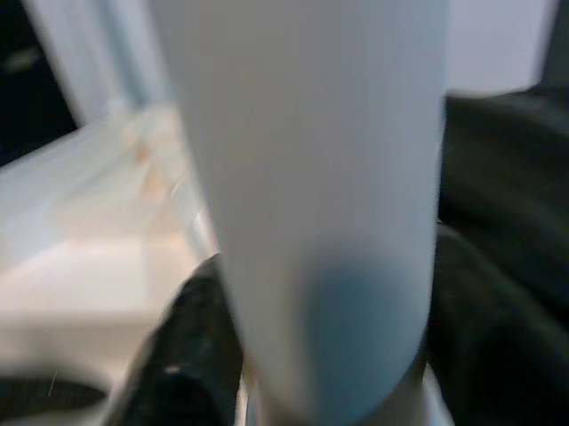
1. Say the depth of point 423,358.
64 millimetres
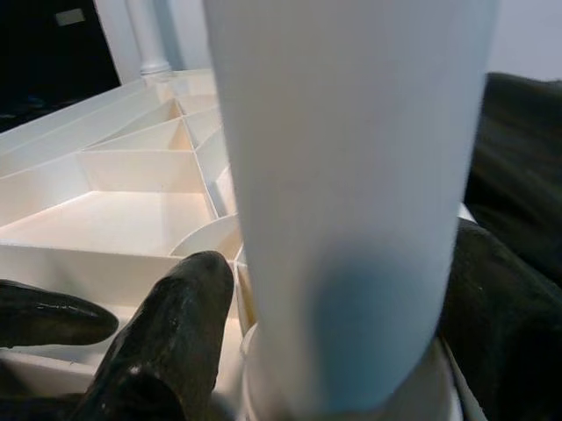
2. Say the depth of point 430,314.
69 millimetres
